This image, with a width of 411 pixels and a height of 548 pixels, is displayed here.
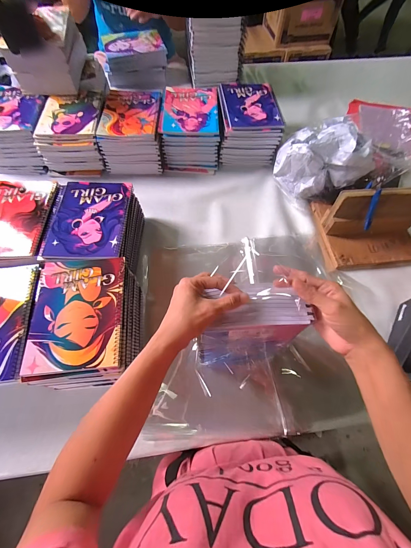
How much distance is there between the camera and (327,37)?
161.9 cm

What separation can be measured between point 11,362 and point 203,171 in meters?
0.627

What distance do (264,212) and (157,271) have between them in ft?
1.042

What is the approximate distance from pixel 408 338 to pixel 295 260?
0.258m

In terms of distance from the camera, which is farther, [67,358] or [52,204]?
[52,204]

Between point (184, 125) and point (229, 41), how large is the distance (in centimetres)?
34.3

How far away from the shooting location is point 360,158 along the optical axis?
0.572m

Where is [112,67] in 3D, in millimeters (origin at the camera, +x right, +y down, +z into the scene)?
(-300, -665, 811)

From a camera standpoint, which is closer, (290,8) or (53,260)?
(53,260)

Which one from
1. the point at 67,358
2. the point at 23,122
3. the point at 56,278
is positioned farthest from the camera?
the point at 23,122

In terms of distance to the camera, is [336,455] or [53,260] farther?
[336,455]

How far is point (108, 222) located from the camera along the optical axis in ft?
1.693

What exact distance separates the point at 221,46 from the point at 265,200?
50.4 centimetres

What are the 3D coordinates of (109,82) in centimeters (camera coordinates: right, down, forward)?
(-33.3, -66.6, 87.5)

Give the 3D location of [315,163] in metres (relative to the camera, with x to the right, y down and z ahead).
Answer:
(0.267, -0.268, 0.613)

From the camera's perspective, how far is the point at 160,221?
650 mm

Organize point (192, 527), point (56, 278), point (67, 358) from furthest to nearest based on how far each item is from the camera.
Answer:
point (56, 278)
point (67, 358)
point (192, 527)

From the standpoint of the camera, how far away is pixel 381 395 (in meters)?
0.295

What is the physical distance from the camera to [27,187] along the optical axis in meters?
0.559

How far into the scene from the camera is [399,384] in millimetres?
287

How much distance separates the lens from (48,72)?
647 millimetres

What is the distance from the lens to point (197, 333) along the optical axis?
0.302 meters

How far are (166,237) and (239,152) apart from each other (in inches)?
12.93
